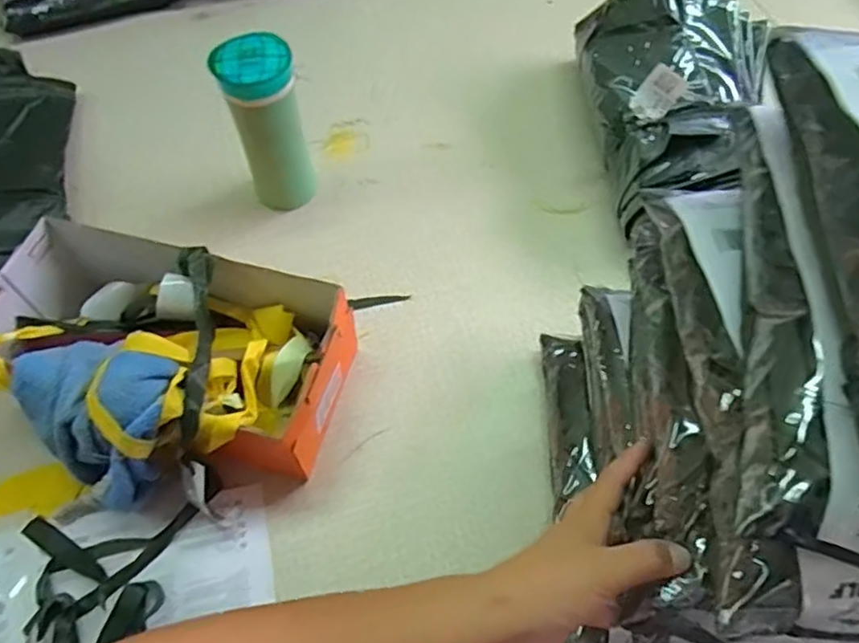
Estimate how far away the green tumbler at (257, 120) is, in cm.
65.5
